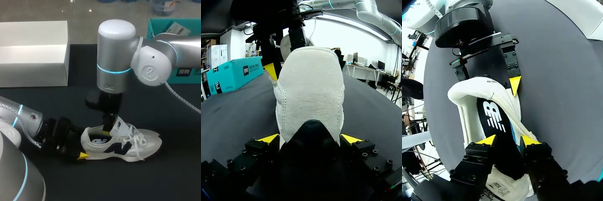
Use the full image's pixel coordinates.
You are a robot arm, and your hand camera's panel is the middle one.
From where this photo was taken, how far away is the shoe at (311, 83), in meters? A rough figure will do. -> 0.07 meters
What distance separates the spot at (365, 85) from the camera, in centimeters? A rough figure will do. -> 37 centimeters
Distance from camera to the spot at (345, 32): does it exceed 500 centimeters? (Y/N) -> N
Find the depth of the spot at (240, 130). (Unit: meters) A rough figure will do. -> 0.14 meters
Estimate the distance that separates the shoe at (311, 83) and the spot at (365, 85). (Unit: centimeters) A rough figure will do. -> 45 centimeters
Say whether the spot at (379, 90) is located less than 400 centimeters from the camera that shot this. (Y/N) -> Y
